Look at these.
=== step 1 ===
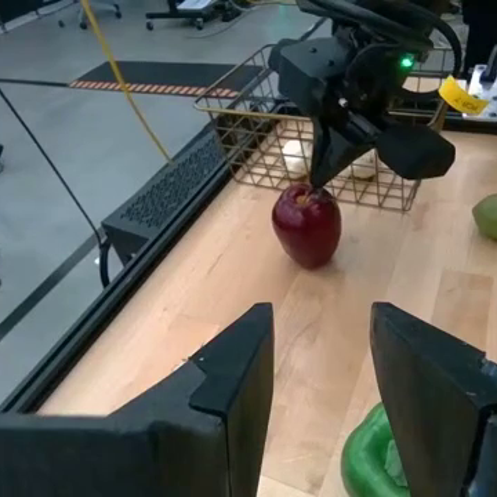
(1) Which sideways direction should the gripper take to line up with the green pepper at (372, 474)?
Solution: right
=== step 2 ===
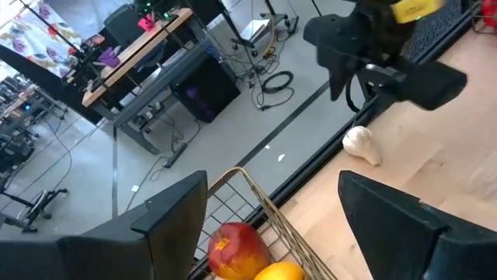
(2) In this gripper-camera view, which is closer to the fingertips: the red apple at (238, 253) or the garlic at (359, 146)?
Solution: the red apple
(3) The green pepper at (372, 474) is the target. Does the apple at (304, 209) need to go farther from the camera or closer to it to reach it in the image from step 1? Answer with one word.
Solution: closer
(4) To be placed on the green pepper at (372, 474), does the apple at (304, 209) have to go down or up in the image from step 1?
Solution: down
